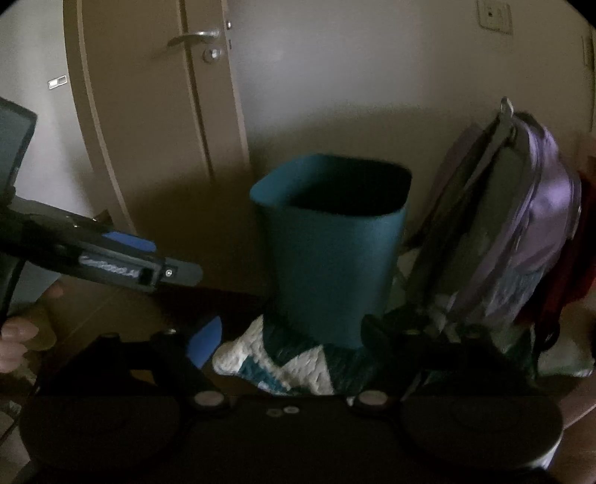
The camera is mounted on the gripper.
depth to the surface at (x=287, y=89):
689 mm
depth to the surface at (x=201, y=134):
776 mm
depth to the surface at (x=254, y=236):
966 mm
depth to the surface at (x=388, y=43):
494 mm
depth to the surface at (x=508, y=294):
379 mm
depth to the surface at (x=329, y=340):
487 mm
